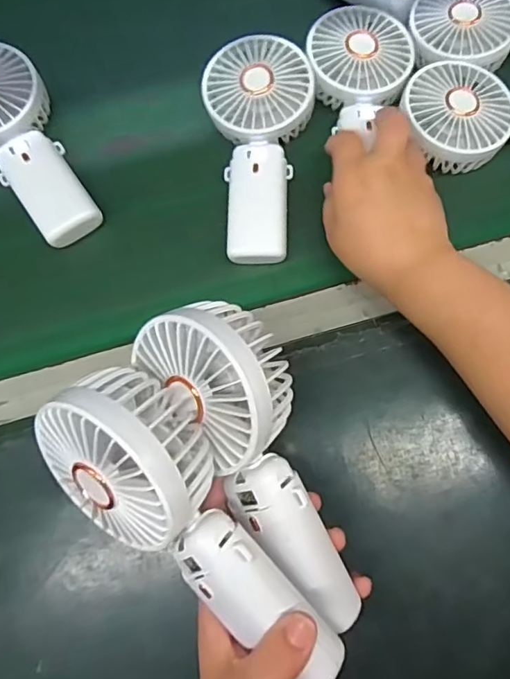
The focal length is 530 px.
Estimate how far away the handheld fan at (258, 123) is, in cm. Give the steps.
Edge pixels: (257, 35), (257, 264)
Real size ≈ 18.0 cm
Size in pixels = 264 - 35 = 229 px
Distance from the camera = focal length * real size / size in pixels = 530 * 18.0 / 229 = 41.7 cm
